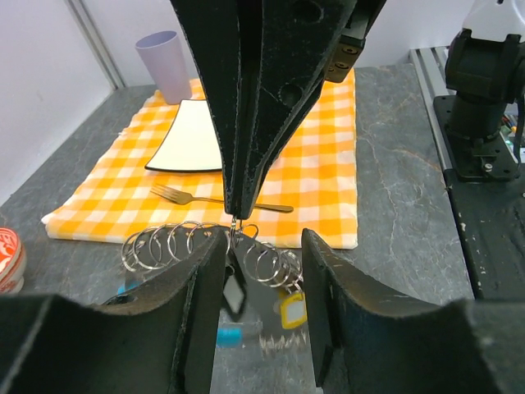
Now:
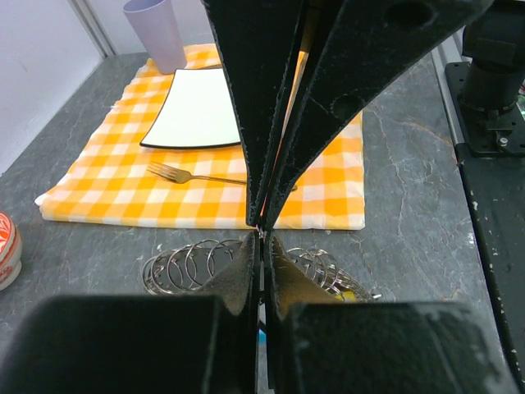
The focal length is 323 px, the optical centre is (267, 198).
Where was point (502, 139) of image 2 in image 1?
[487, 165]
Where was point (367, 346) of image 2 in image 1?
on the gripper
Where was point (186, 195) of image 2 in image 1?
[187, 216]
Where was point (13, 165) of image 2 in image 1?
[22, 186]
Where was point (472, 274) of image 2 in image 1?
[462, 292]
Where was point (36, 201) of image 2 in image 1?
[42, 220]
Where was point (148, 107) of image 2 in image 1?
[154, 134]
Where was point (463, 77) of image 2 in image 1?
[449, 109]
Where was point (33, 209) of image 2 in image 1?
[38, 228]
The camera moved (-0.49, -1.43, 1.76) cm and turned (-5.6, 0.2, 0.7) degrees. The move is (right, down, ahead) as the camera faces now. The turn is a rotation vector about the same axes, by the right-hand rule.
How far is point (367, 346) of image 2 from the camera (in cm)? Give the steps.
Same point in image 1: it moves with the camera, so can't triangulate
Depth ≈ 3.1 cm
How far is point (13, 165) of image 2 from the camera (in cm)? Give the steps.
Same point in image 1: (22, 186)
Lens distortion: small
Corrected for the turn = (22, 186) rotated by (5.6, -0.2, -0.7) degrees = (18, 157)
Shift in y = 157 - 165 = -8 px, too small to triangulate
Depth ≈ 55.0 cm
